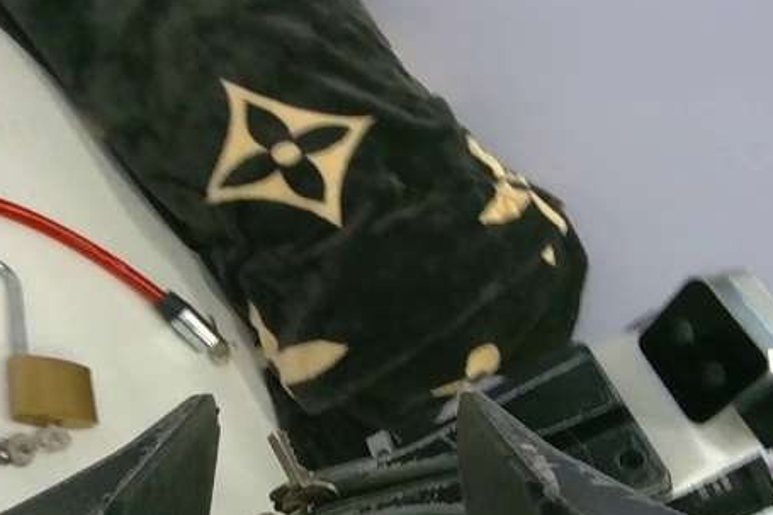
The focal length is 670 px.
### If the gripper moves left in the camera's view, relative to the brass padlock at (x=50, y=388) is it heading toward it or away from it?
Toward it.

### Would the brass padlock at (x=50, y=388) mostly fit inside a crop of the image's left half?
Yes.

